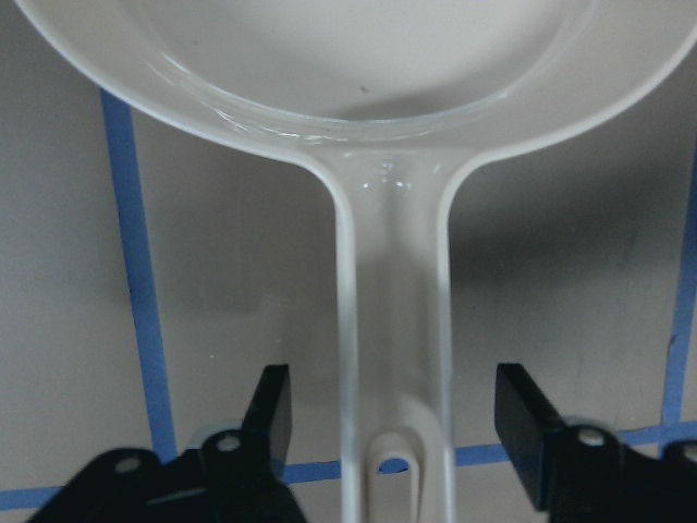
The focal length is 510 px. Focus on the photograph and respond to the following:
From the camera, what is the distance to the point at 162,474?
98mm

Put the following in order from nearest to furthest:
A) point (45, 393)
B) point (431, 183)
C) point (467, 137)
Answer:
point (431, 183) → point (467, 137) → point (45, 393)

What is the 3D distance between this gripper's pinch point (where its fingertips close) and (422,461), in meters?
0.028

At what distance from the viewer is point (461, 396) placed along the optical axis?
232 millimetres

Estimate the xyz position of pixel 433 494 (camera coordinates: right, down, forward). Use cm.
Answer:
(2.4, 7.4, 16.2)

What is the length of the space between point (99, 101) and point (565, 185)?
0.612 feet

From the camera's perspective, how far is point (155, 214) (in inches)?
7.82

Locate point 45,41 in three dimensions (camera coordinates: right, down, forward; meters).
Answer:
(-0.111, -0.078, 0.180)

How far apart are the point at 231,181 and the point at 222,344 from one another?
0.224ft

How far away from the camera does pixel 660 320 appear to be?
0.770 ft

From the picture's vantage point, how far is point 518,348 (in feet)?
0.753

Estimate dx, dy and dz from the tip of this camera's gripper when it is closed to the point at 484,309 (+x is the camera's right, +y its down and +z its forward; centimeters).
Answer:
(4.4, -1.7, 6.4)

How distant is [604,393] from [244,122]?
202 millimetres

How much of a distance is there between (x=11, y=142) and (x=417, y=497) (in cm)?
19.1

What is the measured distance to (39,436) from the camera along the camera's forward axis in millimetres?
214

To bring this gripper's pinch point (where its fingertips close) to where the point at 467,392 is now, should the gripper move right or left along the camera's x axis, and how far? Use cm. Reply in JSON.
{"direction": "right", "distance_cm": 3.9}

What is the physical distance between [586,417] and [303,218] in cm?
16.4

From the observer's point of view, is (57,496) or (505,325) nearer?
(57,496)

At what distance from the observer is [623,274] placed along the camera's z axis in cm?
22.7

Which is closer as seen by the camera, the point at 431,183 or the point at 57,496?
the point at 57,496

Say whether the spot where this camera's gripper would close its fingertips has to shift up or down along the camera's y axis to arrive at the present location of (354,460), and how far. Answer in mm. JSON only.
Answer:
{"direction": "down", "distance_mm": 25}

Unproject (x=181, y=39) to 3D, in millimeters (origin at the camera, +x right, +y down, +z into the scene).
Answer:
(-63, -79, 182)

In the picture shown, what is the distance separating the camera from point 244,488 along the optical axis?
8.2cm

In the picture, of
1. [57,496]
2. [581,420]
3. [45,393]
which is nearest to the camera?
[57,496]

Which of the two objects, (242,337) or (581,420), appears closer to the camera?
(581,420)

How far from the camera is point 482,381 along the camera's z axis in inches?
9.11

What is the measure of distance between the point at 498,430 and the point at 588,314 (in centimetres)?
10.2
